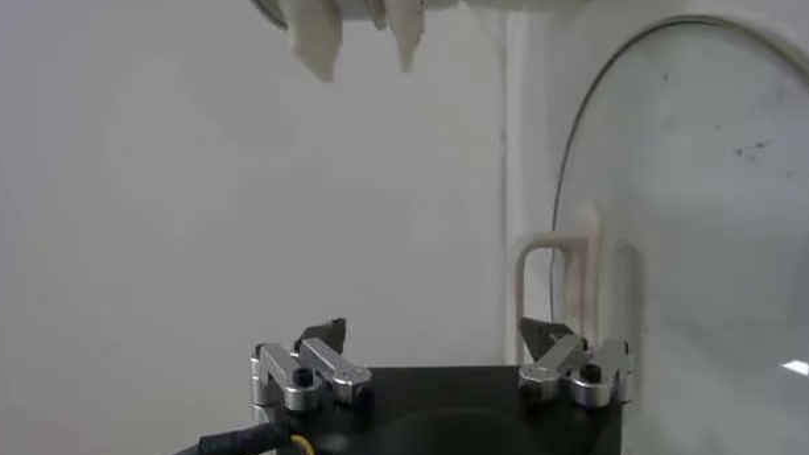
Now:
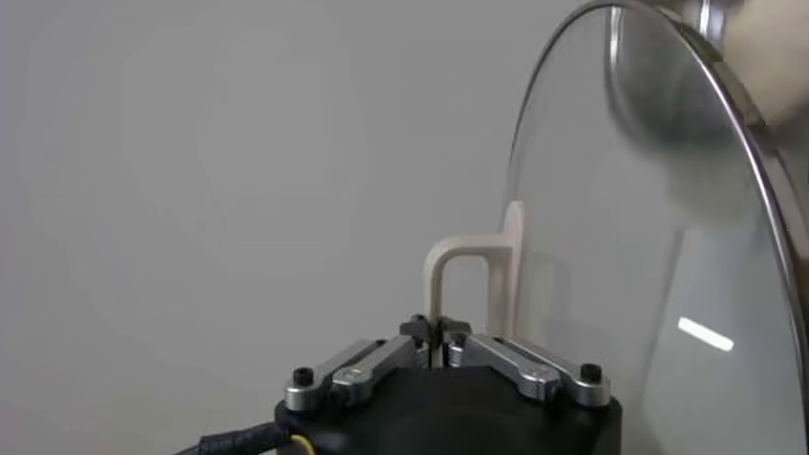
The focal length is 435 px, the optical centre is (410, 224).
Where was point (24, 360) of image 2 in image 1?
out of view
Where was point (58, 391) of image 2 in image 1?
out of view
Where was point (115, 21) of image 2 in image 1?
out of view
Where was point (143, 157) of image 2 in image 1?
[10, 179]
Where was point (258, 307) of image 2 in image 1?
[126, 314]
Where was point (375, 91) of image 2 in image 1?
[213, 96]
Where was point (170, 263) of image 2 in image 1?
[40, 279]
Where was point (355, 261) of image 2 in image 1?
[213, 256]
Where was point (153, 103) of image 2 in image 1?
[18, 129]
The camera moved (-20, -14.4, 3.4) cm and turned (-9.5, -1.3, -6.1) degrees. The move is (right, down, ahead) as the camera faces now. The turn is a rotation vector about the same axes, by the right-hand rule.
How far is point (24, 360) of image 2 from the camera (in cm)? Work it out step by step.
Same point in image 1: out of view, so can't triangulate
Depth by eye ~ 70.8 cm
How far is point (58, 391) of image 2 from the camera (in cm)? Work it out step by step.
Same point in image 1: out of view, so can't triangulate
Depth by eye ~ 72.0 cm
